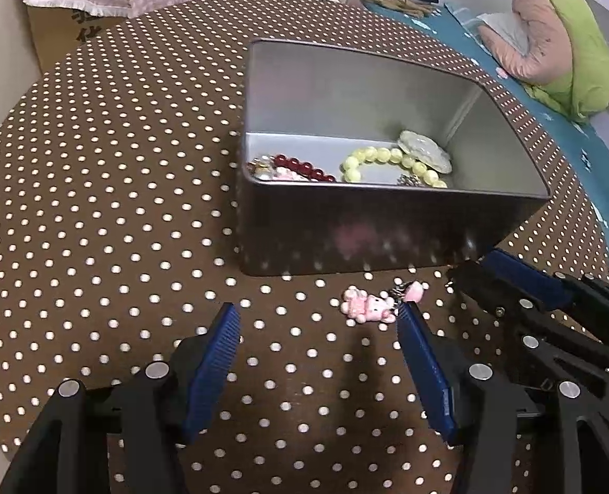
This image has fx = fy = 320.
Question: Quick one: depth of the surface at (517, 75)? [meters] Return JSON.
Answer: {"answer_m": 1.044}

Question: Quick one: depth of the surface at (415, 228)? [meters] Return JSON.
Answer: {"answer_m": 0.133}

Question: Quick one: depth of the surface at (205, 181)? [meters] Return JSON.
Answer: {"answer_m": 0.174}

Question: Quick one: depth of the surface at (283, 106)? [meters] Return JSON.
Answer: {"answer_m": 0.172}

